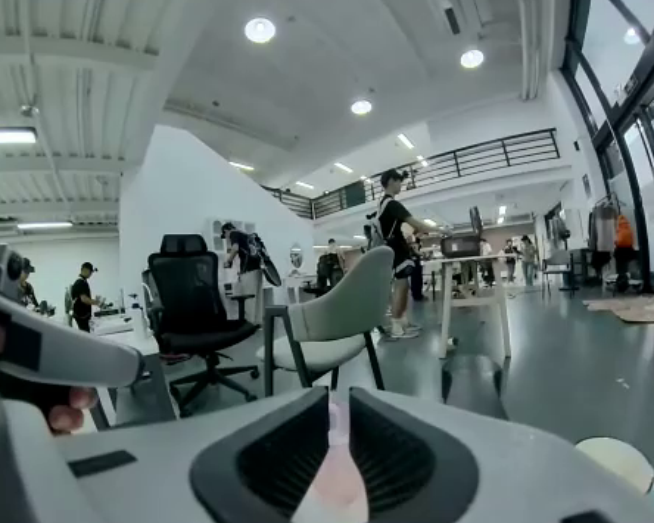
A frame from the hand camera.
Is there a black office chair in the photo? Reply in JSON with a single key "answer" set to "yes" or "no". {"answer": "yes"}
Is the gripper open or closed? The gripper is nearly closed, with a narrow gap where a pale pink object sits between its jaws.
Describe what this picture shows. A wide-angle view from a gripper shows a large, bright indoor workspace with chairs, tables and several people standing around, and a pale pink object at the gripper's jaws in the foreground.
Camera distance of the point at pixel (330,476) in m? Around 0.17 metres.
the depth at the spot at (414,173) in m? Around 5.72 metres.
